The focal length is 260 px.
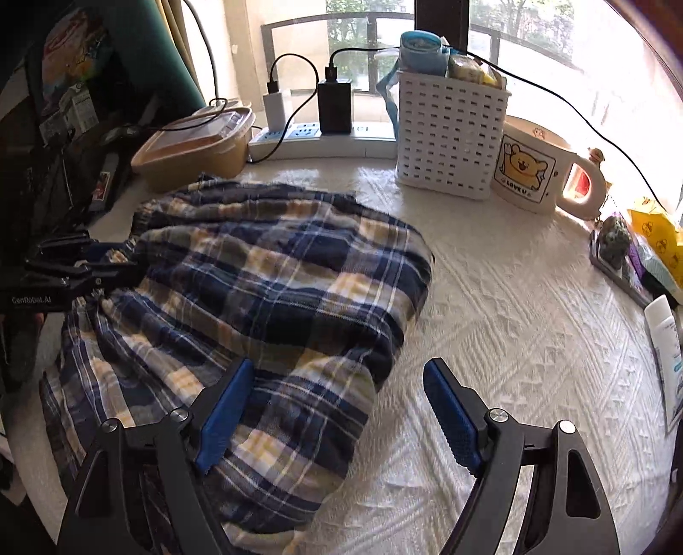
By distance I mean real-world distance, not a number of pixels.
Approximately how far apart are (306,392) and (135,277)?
152 millimetres

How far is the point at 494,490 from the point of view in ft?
0.134

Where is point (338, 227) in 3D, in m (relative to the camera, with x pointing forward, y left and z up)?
(0.136, 0.001, 0.034)

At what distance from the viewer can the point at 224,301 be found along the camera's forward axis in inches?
4.68

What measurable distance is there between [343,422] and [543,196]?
0.267 m

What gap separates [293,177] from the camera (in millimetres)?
260

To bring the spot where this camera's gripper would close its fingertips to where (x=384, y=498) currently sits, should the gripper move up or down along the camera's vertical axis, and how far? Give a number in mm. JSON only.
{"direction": "down", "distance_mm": 63}

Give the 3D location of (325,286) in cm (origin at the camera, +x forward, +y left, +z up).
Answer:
(11.8, 0.7, 0.3)

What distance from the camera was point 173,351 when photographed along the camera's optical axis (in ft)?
0.384

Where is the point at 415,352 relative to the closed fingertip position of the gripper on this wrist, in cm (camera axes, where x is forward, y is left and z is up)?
(1.3, -4.2, 0.3)

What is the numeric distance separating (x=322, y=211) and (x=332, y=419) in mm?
106

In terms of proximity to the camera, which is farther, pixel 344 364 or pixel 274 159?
pixel 274 159

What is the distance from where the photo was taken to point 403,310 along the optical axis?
0.116m

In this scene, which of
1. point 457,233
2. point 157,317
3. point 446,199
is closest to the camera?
point 157,317

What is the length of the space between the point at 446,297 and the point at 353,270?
0.074m

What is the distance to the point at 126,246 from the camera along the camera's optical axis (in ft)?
0.547

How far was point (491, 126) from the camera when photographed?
0.158 m

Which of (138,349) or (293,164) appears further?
(293,164)

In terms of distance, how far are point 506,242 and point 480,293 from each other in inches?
2.67

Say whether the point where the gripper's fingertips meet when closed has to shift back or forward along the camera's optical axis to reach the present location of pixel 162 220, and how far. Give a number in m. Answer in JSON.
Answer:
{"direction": "forward", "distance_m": 0.027}

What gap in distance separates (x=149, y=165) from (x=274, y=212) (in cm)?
23.4

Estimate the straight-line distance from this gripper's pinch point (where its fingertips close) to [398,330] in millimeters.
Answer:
35

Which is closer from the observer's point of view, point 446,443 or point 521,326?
point 446,443

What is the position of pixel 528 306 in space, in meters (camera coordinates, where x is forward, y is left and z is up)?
(0.150, -0.132, -0.009)

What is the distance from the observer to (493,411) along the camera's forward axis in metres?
0.070

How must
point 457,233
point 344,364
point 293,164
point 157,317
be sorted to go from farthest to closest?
point 293,164, point 457,233, point 157,317, point 344,364

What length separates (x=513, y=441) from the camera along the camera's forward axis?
0.056 meters
